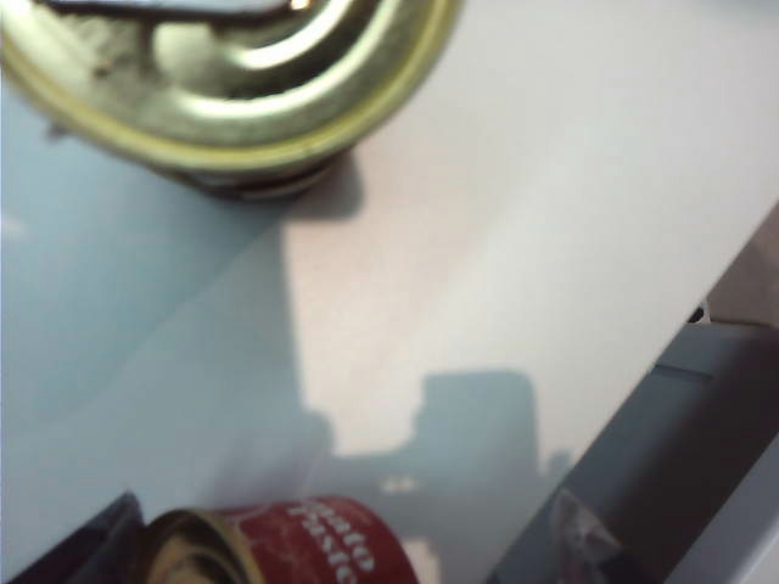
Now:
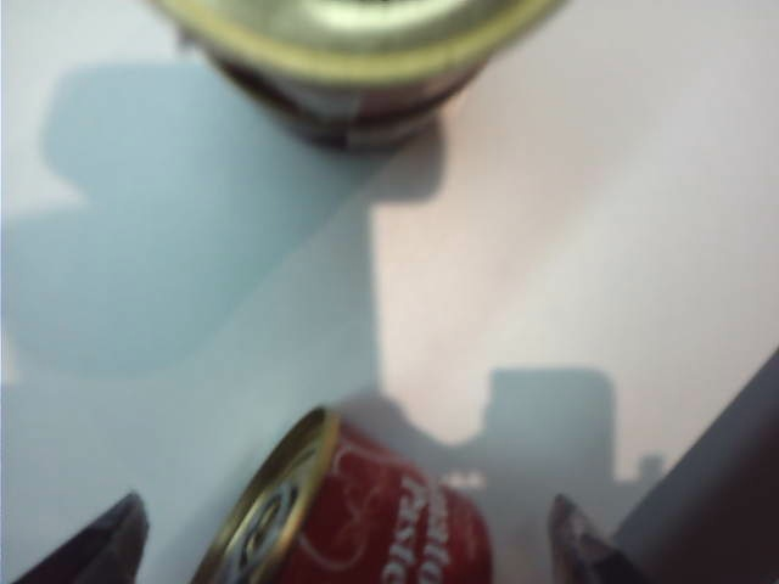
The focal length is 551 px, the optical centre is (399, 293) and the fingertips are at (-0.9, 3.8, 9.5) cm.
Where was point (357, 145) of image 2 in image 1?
[253, 199]
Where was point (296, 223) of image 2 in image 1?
[198, 268]
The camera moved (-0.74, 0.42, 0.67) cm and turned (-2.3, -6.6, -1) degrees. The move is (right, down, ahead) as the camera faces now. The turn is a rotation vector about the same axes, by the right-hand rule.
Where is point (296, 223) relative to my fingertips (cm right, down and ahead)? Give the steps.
Same point in image 1: (198, 268)
Lens distortion: small
Without the rotation = (198, 268) rotated by (2.3, 6.6, 1) degrees = (268, 244)
Shift in x = 268 − 296 = -28 px
Pixels from centre = 268 − 399 = -131 px
Depth = (focal length × move right − pixels from centre × move ahead) ÷ shift = (551 × (-0.74) − (-131) × 0.67) ÷ (-28) = (-407.74 − (-87.77)) ÷ (-28) = -319.97 ÷ (-28) = 11.4 cm
Right of the camera = (x − centre x) × depth ÷ focal length = (296 − 399) × 11.4 ÷ 551 = -2.1 cm
Down from the camera = (y − centre y) × depth ÷ focal length = (223 − 293) × 11.4 ÷ 551 = -1.4 cm
Offset = (right, down, depth) − fingertips = (-2.1, -1.4, 11.4) − (-0.9, 3.8, 9.5) = (-1.2, -5.2, 1.9) cm
Between the fingers? no
